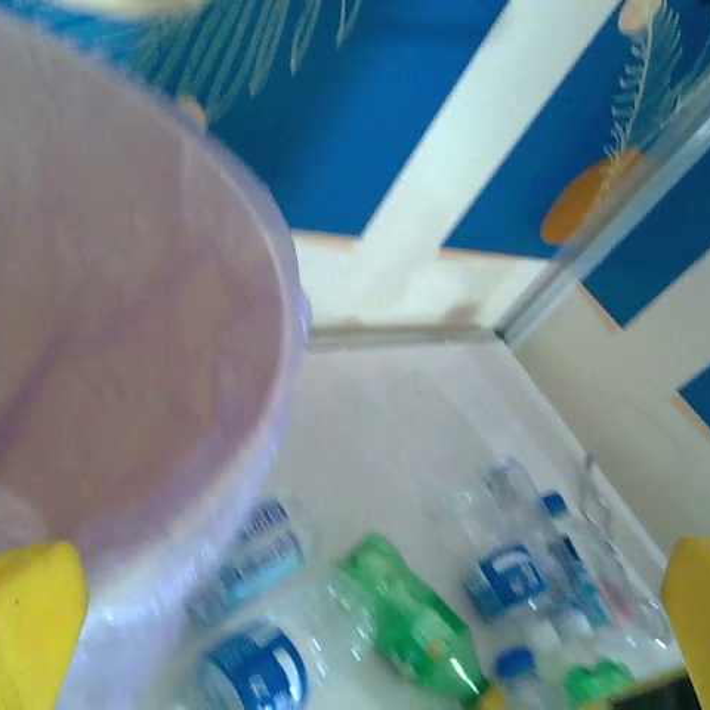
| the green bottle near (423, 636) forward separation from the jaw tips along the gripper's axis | 8.8 inches |
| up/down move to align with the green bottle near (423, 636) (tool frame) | 11.7 inches down |
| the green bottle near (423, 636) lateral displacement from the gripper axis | 1.6 inches to the right |
